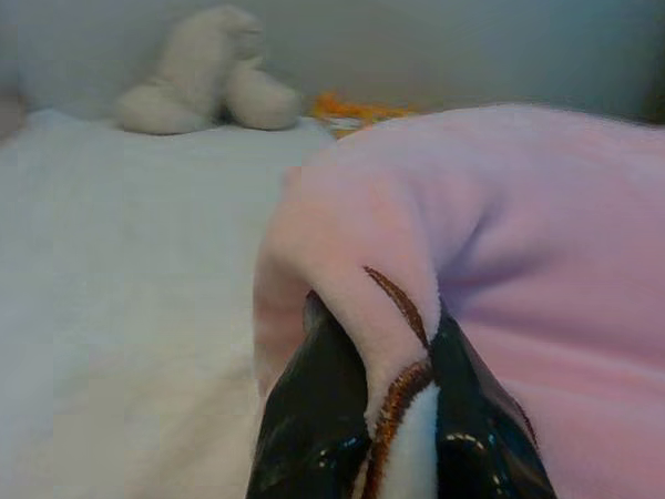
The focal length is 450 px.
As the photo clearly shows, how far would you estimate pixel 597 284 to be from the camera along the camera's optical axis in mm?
105

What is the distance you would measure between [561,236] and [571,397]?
3.8 centimetres

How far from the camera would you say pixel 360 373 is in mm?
61

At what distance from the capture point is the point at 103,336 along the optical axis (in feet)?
1.504

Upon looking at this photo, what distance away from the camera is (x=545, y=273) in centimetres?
10.3

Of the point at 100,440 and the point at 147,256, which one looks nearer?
the point at 100,440

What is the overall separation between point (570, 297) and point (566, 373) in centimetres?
1.8

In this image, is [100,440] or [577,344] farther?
[100,440]

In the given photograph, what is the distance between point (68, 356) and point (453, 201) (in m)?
0.446

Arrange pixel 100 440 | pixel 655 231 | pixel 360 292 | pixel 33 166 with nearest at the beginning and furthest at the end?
1. pixel 360 292
2. pixel 655 231
3. pixel 100 440
4. pixel 33 166

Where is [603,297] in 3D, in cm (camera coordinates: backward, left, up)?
(-10.3, -6.3, -1.1)

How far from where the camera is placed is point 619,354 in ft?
0.321

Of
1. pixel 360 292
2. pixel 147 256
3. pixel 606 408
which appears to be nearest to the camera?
pixel 360 292

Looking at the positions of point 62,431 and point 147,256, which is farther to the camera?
point 147,256

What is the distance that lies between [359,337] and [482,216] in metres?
0.054

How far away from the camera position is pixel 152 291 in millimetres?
534

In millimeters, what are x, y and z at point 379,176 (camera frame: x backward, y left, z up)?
(-93, -10, 15)

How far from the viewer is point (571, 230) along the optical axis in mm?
109

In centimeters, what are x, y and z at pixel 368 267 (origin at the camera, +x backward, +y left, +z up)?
(-7.0, -0.6, -0.3)

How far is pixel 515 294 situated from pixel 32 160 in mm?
1026

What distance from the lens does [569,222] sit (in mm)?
110

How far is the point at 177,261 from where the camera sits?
60.1cm
